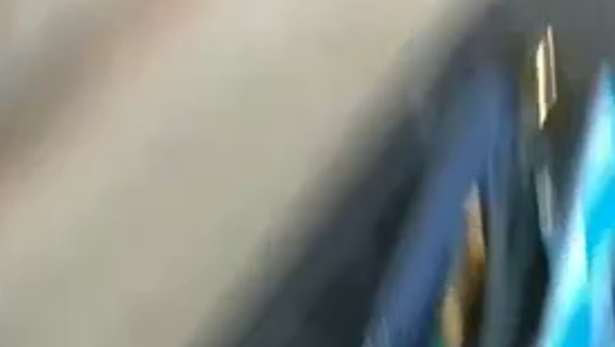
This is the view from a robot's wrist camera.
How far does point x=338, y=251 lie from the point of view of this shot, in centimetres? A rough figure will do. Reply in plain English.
About 25 centimeters from the camera.

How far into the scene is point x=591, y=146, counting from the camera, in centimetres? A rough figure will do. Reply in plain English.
Its depth is about 18 centimeters.

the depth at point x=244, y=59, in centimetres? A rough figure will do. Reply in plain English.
25 centimeters or so.

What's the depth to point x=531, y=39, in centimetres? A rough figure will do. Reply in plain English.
24 centimeters, roughly.

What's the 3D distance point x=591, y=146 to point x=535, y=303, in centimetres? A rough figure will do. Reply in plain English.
Straight line: 4 centimeters.

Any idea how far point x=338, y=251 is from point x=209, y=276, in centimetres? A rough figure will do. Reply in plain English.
Around 5 centimeters, point to point.

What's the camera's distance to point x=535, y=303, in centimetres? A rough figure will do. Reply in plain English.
It's 19 centimeters away.

